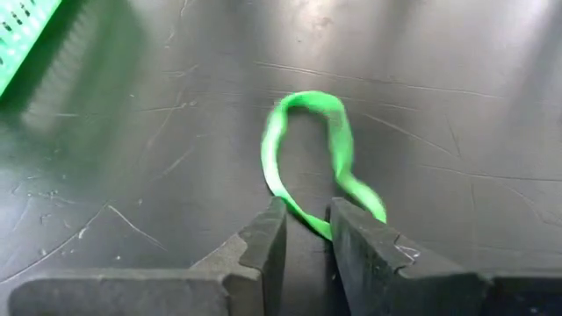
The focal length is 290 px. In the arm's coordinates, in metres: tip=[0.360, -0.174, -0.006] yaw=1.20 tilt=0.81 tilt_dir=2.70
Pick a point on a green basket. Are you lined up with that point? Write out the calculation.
Green basket: at (26, 14)
Where the gripper would land if lowered straight down: (309, 210)
Error right in the image ≈ -0.129 m
Error up in the image ≈ 0.085 m
Image right, in the arm's axes = (cos(yaw), sin(yaw)) = (cos(1.20), sin(1.20)) = (0.362, 0.932)
Image up, in the arm's axes = (-sin(yaw), cos(yaw)) = (-0.932, 0.362)
Move = error right × image right + error up × image up = -0.129 × (0.362, 0.932) + 0.085 × (-0.932, 0.362) = (-0.126, -0.089) m
Target = tip + move = (0.360, -0.174) + (-0.126, -0.089) = (0.234, -0.263) m
Length of the move = √((-0.126)² + (-0.089)²) = 0.154 m
Lined up (within 0.02 m)? 0.154 ≥ 0.02, so no
